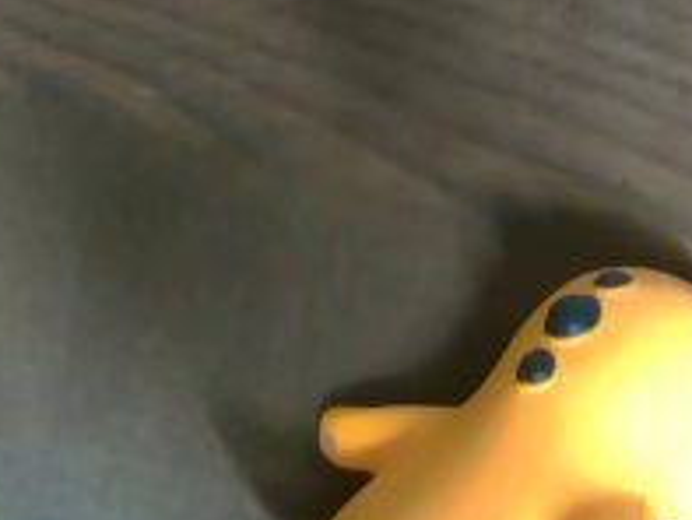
Judge whether the yellow dinosaur toy located at 535,507 lies more than 56 centimetres away from the camera. If it isn't there, say none. -> no
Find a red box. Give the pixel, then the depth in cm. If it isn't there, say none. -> none
Can you tell how far the point at 423,398 is from the camera? Report lengths in cm. -> The point at 423,398 sits about 33.8 centimetres away.
